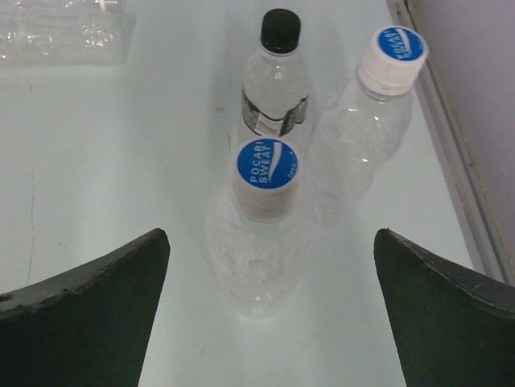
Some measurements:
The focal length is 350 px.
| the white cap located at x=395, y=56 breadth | 29 mm. |
